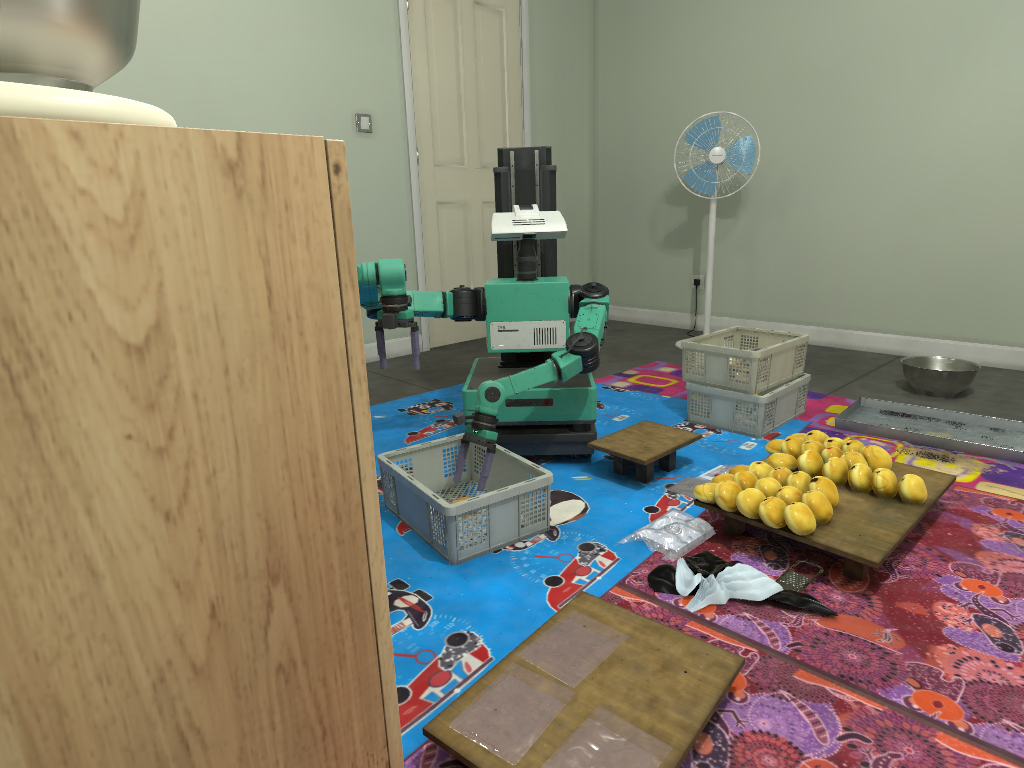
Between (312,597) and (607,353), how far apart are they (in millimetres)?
2862

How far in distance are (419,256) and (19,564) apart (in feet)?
10.149

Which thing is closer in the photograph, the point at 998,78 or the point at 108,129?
the point at 108,129

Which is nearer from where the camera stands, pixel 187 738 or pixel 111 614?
pixel 111 614

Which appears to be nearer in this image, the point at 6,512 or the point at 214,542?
the point at 6,512

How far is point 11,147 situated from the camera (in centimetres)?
38.3

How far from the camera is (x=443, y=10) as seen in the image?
326.2 centimetres

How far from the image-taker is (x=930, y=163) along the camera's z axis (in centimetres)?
284.4

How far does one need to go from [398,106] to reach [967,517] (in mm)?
2947

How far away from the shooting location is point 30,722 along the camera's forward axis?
1.456ft

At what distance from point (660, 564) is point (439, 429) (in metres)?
1.086

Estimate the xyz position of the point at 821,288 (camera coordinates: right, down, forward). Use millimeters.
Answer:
(1650, -509, 3304)

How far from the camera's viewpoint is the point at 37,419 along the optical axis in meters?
0.416

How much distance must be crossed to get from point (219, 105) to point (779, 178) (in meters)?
2.779

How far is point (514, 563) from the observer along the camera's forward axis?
1.350m

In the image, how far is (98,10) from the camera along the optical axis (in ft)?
1.622

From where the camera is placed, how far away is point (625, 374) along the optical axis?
2890 millimetres

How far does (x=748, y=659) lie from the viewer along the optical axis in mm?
1041

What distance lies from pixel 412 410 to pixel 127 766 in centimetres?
196.7

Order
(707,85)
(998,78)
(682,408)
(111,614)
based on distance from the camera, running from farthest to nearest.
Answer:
1. (707,85)
2. (998,78)
3. (682,408)
4. (111,614)

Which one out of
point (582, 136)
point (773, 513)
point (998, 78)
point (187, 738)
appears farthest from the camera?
point (582, 136)

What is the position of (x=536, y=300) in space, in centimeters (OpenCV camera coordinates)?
(7.2, -24.6, 182.7)

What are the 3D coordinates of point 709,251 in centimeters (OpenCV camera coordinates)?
(104.7, -70.2, 328.5)
